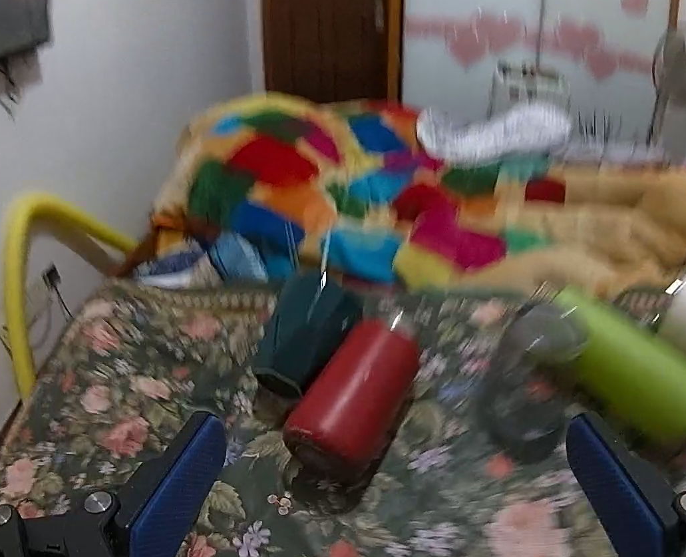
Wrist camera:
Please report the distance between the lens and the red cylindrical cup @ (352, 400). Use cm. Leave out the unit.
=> 25.2
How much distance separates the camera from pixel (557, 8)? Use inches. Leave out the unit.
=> 60.4
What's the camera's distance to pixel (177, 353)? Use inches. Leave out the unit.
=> 17.6
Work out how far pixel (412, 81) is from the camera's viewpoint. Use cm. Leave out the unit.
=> 194.5
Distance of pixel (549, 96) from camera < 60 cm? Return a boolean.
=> False
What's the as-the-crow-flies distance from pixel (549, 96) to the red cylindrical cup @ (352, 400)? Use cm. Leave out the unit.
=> 180.8
